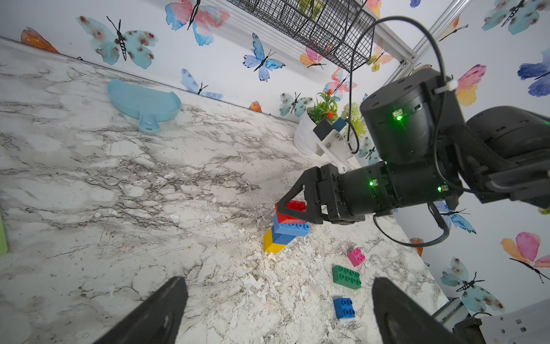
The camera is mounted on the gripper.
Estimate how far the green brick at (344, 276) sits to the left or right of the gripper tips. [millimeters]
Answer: 149 millimeters to the right
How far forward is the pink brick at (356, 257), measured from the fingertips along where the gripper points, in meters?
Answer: Around 0.276 meters
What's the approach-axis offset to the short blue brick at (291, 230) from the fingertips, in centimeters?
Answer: Around 17.6 centimeters
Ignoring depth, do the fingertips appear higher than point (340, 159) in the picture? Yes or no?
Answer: No
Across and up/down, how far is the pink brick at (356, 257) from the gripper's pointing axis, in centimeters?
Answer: 19.5 centimeters to the right, then 29.4 centimeters down
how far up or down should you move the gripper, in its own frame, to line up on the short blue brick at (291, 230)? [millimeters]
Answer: 124 millimeters down
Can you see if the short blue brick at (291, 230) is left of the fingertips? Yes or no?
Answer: No
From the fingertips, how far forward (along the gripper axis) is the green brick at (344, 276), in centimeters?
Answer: Around 22.4 centimeters
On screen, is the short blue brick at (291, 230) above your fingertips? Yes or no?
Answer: Yes
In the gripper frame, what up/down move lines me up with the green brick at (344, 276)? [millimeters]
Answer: 290 millimeters down
